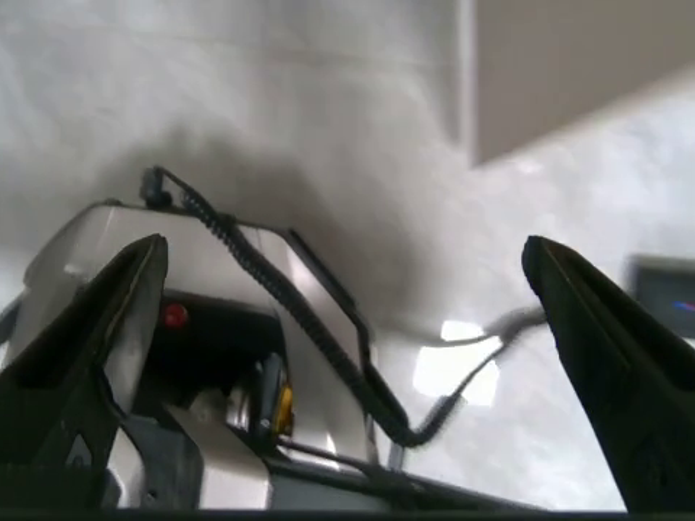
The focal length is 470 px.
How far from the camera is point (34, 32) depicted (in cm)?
79.4

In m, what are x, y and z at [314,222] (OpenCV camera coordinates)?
(-0.055, -0.064, 0.787)

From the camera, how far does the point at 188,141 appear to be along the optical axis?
793 mm

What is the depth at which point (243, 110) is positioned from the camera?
0.777m

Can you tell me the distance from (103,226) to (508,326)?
2.004 ft

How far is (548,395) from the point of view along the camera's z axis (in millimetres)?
787

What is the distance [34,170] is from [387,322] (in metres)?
0.694

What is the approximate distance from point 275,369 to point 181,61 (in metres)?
0.552

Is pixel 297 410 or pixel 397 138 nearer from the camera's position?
pixel 297 410

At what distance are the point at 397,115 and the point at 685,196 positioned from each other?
1.414 feet

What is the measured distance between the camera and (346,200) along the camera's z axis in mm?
777

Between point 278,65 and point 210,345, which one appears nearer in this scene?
point 210,345

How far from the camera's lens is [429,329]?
79.4 cm

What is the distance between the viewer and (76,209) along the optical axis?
0.829 metres

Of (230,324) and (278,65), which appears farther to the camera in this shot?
(278,65)

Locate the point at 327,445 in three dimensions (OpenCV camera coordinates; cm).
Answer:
(-2.3, 21.2, 54.7)

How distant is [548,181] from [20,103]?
0.906 m

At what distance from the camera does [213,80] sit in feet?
2.548

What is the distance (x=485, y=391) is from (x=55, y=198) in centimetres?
82.8

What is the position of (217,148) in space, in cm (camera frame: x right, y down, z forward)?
(-21.9, -19.0, 79.0)

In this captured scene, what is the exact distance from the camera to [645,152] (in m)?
0.719
